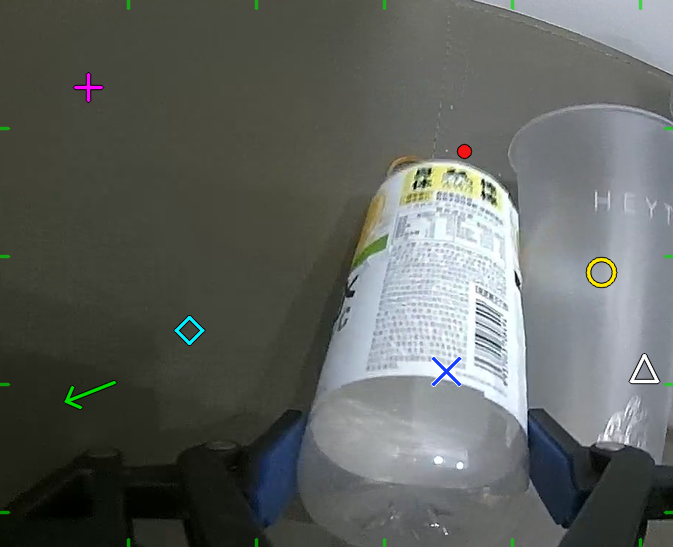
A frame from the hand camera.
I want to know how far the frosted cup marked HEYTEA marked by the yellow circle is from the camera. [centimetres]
18.5 cm
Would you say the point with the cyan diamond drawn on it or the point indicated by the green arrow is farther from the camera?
the point with the cyan diamond drawn on it
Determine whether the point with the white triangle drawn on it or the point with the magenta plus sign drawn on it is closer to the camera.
the point with the magenta plus sign drawn on it
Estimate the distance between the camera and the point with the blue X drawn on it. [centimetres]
12.4 cm
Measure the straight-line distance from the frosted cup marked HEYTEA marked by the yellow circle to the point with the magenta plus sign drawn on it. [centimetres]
17.6 cm
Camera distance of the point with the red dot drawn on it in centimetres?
26.6 cm
